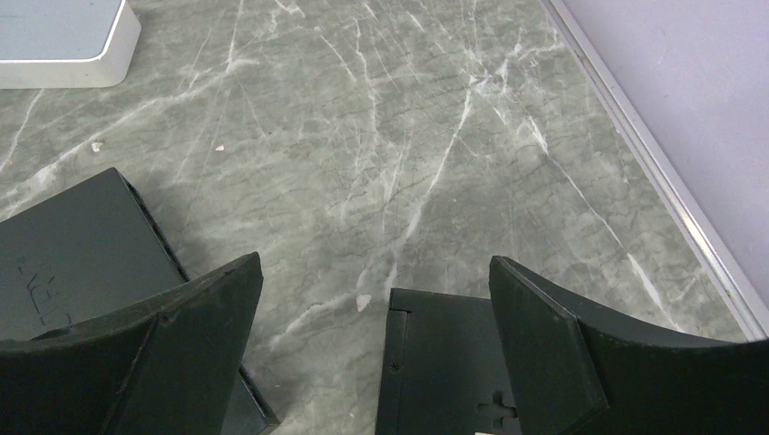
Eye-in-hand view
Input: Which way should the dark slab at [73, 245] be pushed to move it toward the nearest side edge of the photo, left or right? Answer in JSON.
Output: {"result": "left"}
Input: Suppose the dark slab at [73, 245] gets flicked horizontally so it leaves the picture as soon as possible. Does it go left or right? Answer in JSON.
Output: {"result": "left"}
